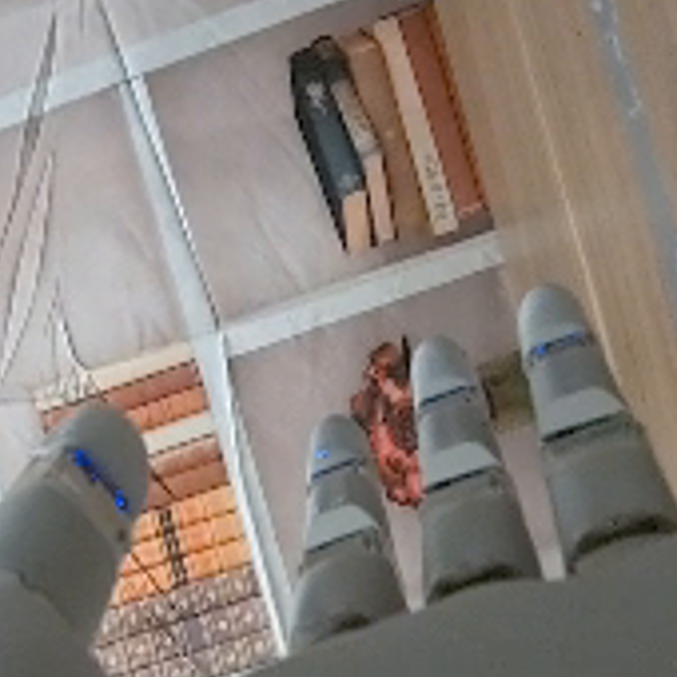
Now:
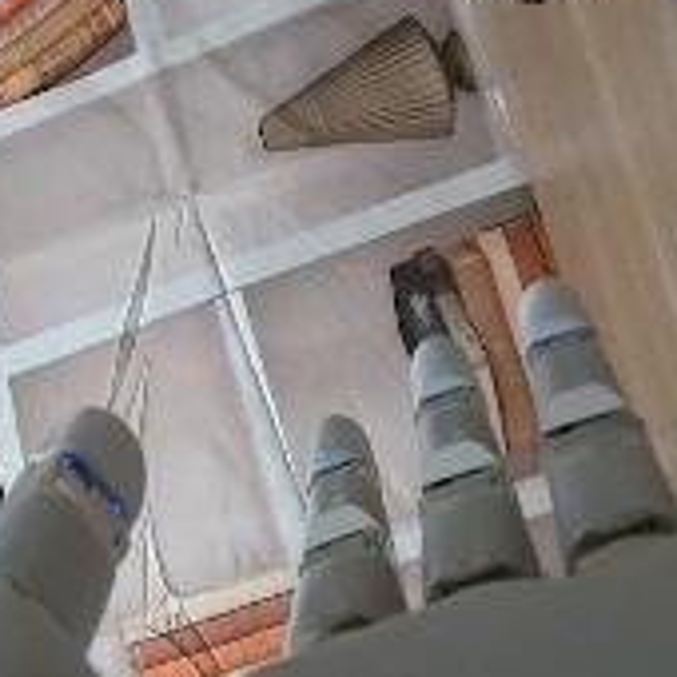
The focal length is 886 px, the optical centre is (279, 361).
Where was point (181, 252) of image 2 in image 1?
[84, 37]
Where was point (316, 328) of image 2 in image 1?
[217, 115]
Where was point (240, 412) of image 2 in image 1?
[143, 196]
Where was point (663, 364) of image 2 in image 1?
[522, 134]
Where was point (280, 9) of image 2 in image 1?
out of view
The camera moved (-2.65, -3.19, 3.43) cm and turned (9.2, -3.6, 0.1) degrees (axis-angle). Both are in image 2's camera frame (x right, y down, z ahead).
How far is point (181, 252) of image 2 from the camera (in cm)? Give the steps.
Match in image 1: (84, 37)
Lens distortion: small, but non-square pixels can throw off triangulation
Depth by eye ≈ 55.1 cm
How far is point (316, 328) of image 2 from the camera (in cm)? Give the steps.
Match in image 1: (217, 115)
Lens distortion: small, but non-square pixels can throw off triangulation
Depth by eye ≈ 52.7 cm
